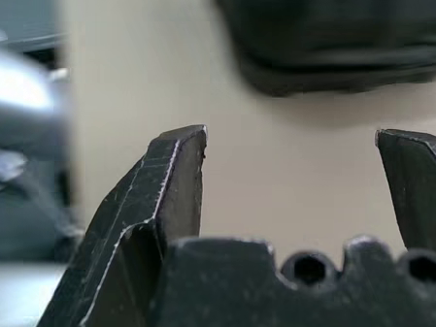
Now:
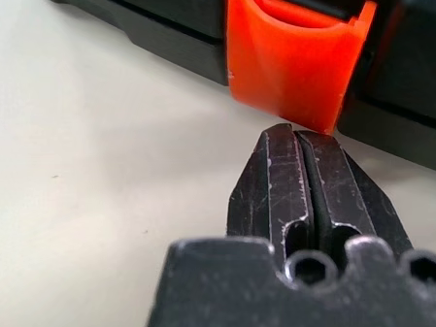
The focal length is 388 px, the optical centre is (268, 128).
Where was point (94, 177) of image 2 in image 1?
[159, 56]
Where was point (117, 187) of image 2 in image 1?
[171, 63]
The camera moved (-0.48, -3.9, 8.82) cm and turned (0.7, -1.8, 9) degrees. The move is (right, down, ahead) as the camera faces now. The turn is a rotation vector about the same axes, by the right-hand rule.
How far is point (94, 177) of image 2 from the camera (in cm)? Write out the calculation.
Match in image 1: (159, 56)
Lens distortion: small
Without the rotation = (159, 56) rotated by (-0.7, 1.8, -9) degrees = (163, 78)
Disparity in y = 78 - 177 = -99 px
Pixels from centre = 78 - 128 = -50 px
Depth = (focal length × move down - pixels from centre × move ahead) / disparity = (388 × (-3.9) - (-50) × 8.82) / (-99) = (-1513.2 - (-441)) / (-99) = -1072.2 / (-99) = 10.8 cm
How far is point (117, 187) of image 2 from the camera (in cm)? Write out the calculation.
Match in image 1: (171, 63)
Lens distortion: small
Without the rotation = (171, 63) rotated by (-0.7, 1.8, -9) degrees = (175, 83)
Disparity in y = 83 - 187 = -104 px
Pixels from centre = 83 - 128 = -45 px
Depth = (focal length × move down - pixels from centre × move ahead) / disparity = (388 × (-3.9) - (-45) × 8.82) / (-104) = (-1513.2 - (-396.9)) / (-104) = -1116.3 / (-104) = 10.7 cm
